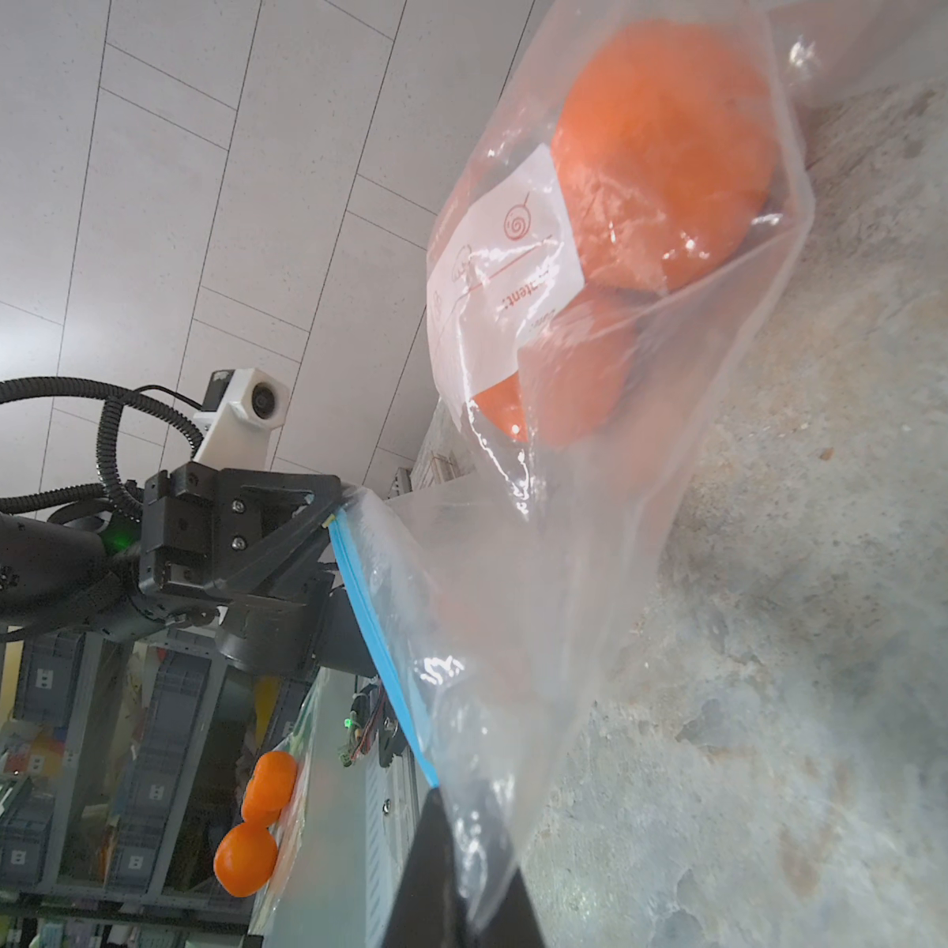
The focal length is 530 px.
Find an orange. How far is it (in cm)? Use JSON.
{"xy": [667, 129], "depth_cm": 17.2}
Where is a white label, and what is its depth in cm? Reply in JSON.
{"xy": [504, 278], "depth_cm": 20.2}
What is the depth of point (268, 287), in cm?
63.9
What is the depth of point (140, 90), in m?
0.550
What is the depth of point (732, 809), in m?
0.143
